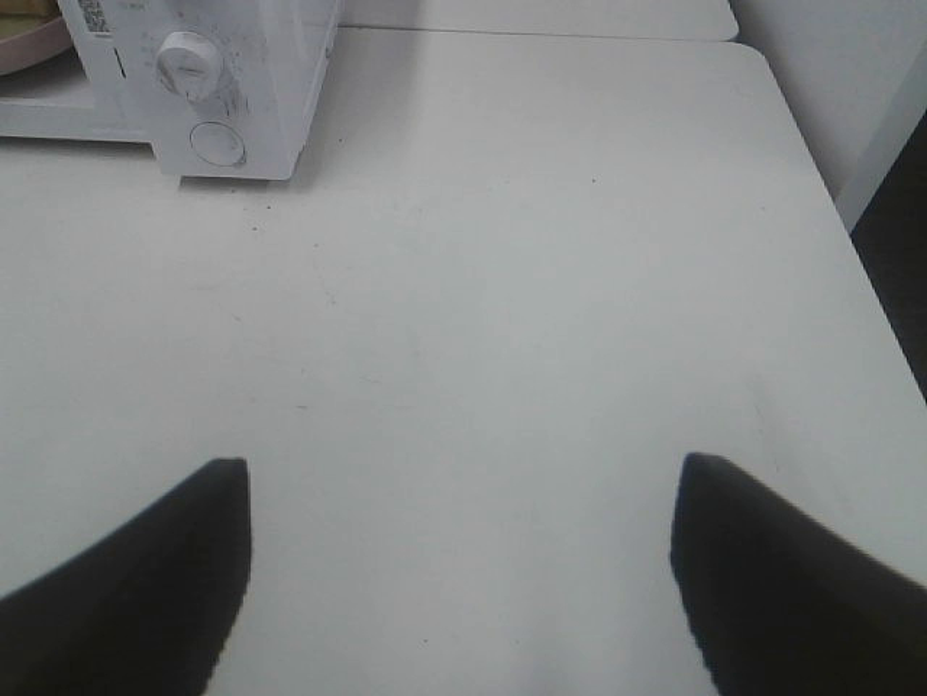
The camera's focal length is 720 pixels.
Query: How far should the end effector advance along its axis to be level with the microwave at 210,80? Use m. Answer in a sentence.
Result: The remaining forward travel before the fingers are even with the microwave at 210,80 is 0.362 meters.
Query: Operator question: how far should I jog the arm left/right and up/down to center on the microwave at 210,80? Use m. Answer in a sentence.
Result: The lateral and vertical move bringing the gripper in line with the microwave at 210,80 is 0.144 meters to the left and 0.050 meters up.
